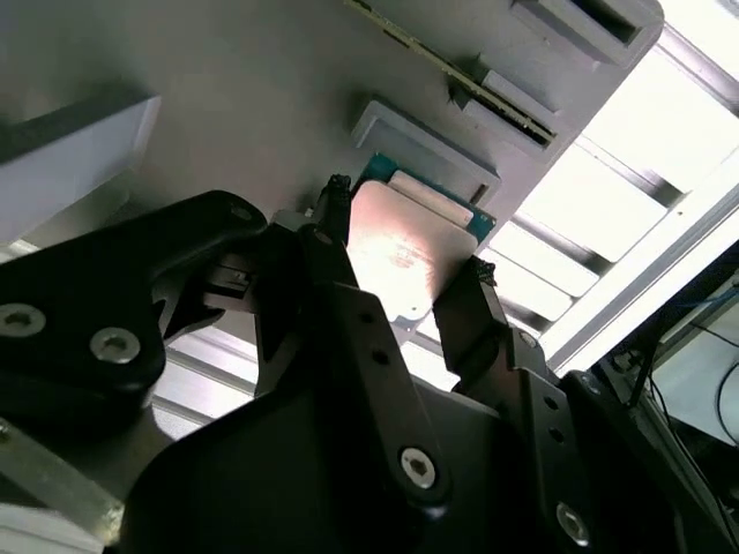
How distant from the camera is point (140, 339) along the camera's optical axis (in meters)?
0.067

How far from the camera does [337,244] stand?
0.109 meters

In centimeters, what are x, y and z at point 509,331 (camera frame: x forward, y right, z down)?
(11.9, 3.7, 1.5)

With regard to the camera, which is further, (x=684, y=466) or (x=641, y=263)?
(x=684, y=466)

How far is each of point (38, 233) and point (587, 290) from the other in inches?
9.99

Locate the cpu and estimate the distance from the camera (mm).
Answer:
(400, 259), 147 mm

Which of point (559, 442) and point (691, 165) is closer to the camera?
point (559, 442)

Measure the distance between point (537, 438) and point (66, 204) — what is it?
150mm

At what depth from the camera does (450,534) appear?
0.197 feet

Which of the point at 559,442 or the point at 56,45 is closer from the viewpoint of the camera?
the point at 559,442

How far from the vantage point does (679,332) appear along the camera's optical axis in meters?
1.114

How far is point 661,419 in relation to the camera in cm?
103.7

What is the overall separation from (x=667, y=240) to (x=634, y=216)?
0.021 m

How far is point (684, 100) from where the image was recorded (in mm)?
171

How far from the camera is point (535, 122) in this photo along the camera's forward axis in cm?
14.8

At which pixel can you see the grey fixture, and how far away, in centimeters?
[231, 92], 16.8 centimeters

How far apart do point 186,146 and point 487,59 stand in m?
0.117

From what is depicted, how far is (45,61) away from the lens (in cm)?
16.5

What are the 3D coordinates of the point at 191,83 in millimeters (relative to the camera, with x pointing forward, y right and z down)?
(167, -65, -70)
